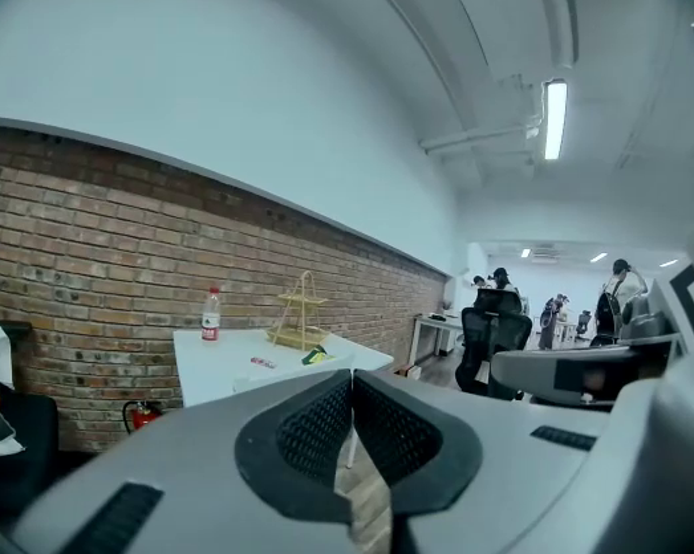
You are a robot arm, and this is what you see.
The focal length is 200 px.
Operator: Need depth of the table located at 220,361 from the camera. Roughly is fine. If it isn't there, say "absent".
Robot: around 0.6 m
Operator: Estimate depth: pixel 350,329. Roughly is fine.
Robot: around 1.5 m
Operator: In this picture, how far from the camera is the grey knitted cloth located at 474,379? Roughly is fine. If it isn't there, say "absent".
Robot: absent
